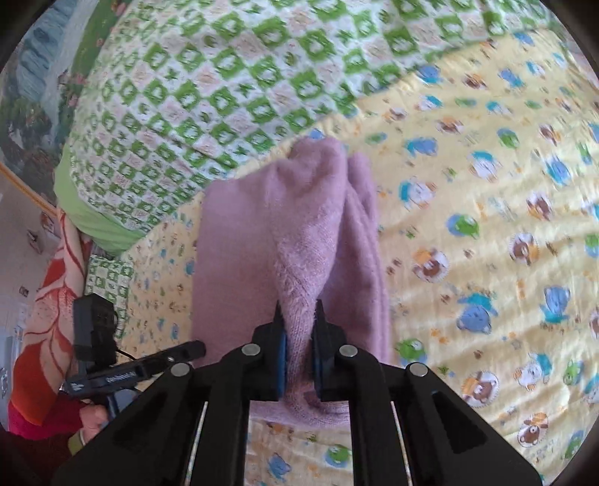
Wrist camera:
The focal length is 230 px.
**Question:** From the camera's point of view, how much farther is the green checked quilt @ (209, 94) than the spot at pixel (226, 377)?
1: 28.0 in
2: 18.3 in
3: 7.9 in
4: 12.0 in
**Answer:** 3

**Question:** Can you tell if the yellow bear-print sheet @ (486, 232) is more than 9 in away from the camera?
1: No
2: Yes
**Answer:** 1

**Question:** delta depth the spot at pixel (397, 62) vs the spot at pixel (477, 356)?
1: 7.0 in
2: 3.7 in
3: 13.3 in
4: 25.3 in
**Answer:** 2

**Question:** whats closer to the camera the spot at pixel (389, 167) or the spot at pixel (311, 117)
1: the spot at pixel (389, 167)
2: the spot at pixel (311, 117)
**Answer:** 1

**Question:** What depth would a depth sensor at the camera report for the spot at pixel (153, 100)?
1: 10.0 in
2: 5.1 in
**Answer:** 1

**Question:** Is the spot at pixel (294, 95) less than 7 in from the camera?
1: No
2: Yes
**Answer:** 1

